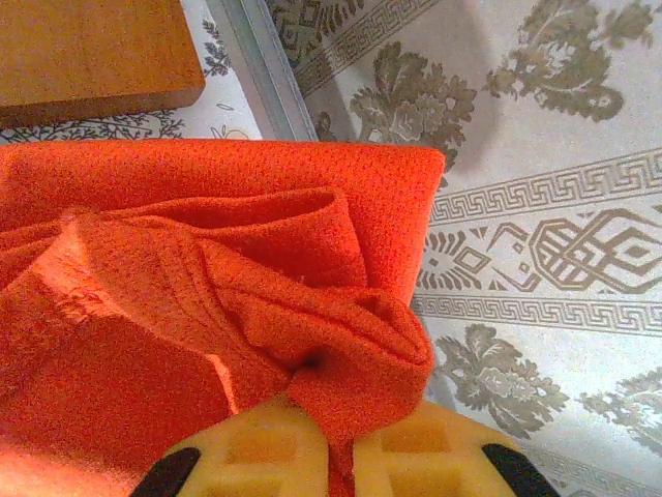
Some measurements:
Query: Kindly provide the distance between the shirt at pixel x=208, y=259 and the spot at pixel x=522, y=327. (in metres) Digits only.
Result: 0.158
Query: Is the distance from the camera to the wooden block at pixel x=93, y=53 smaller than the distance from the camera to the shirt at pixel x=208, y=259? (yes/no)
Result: no
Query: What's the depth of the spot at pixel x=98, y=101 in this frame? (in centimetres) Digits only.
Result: 12.3
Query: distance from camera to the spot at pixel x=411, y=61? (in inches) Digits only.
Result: 6.8
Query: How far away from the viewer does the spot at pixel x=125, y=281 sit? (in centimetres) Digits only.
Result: 6.8
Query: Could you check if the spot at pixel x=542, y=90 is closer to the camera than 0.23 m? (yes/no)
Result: yes
